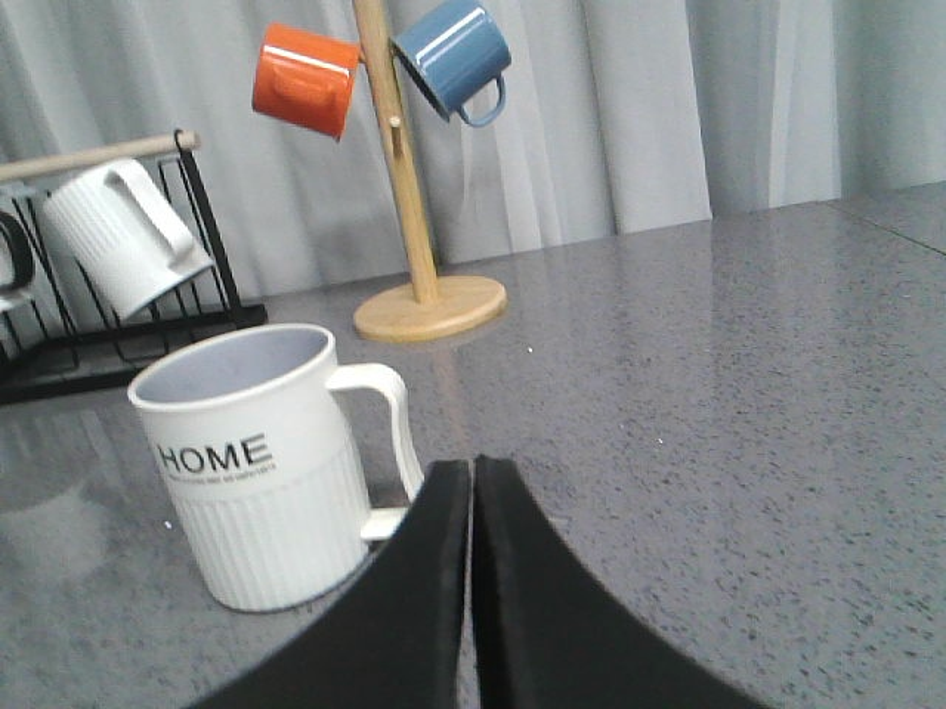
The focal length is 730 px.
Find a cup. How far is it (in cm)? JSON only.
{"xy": [247, 429], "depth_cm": 27.0}
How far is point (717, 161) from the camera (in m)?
0.745
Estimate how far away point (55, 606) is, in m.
0.330
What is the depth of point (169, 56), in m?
0.699
